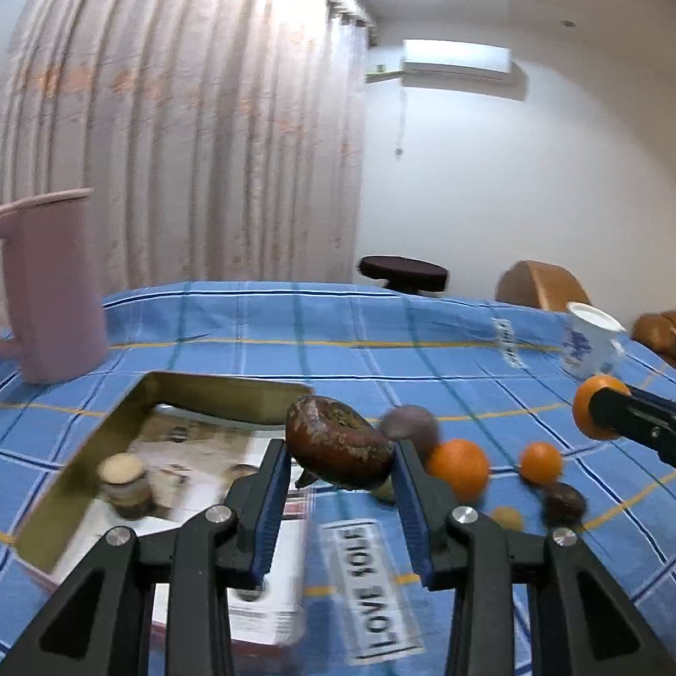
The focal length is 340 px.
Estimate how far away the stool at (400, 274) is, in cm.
221.8
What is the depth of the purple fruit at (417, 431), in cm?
24.5
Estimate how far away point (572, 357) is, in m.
0.44
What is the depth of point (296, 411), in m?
0.12
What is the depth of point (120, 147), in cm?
73.2
